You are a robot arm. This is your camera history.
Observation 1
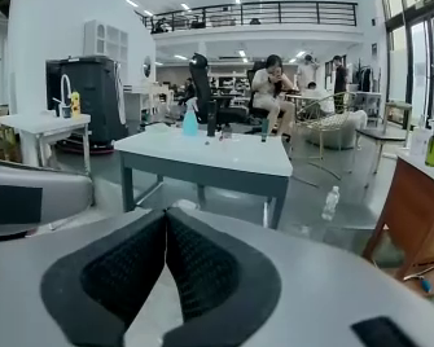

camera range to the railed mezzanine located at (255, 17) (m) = 5.0
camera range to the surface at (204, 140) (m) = 1.0
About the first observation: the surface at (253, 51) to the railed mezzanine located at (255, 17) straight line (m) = 1.1
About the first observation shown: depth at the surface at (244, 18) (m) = 5.1
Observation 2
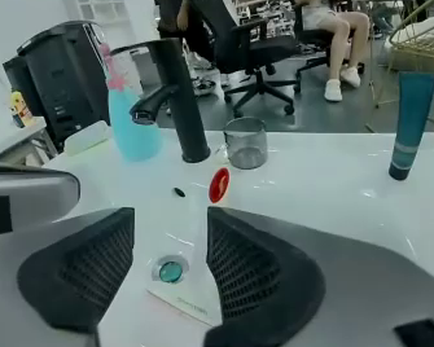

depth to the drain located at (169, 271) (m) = 0.2
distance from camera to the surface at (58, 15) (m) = 1.4
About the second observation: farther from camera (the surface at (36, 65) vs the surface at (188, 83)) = surface at (36, 65)
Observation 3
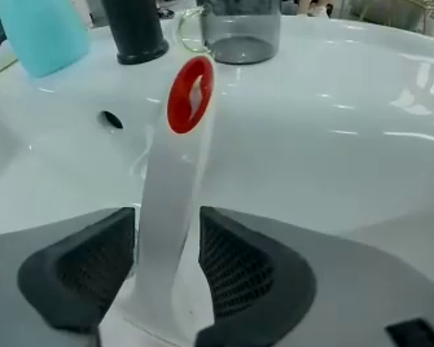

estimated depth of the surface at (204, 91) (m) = 0.1
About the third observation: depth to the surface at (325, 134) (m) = 0.1
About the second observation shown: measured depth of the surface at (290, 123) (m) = 1.2
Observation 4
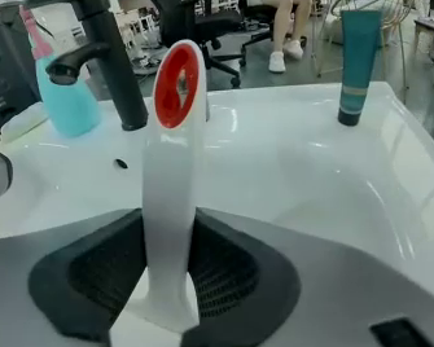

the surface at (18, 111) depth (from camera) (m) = 0.9
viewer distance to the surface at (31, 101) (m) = 0.9
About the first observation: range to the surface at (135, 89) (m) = 3.0
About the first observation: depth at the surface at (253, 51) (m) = 5.7
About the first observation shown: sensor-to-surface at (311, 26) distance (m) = 4.7
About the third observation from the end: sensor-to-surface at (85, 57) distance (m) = 1.1
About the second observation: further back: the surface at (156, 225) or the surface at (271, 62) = surface at (271, 62)
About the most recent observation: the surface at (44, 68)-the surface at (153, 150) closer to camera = surface at (153, 150)
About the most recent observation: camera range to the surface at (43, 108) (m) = 0.3
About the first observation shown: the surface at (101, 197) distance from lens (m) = 1.5
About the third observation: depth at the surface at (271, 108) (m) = 0.1
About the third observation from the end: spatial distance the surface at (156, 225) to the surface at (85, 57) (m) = 1.5
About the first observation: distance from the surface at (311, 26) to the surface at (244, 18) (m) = 2.1
